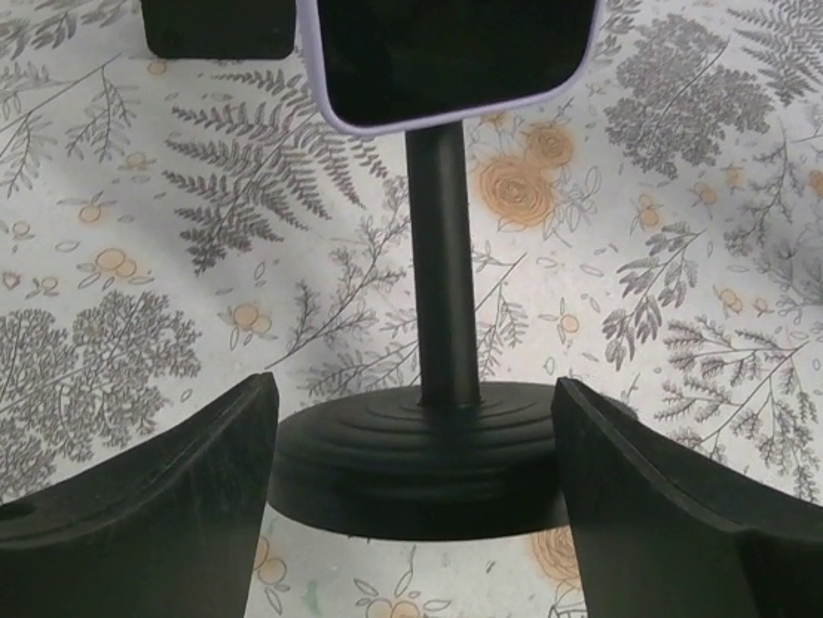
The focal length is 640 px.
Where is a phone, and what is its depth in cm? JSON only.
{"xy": [449, 30], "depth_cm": 14.6}
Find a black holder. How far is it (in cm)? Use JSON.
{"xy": [413, 461], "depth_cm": 14.6}
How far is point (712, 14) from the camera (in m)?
0.450
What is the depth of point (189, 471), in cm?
9.4
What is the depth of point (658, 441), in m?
0.104
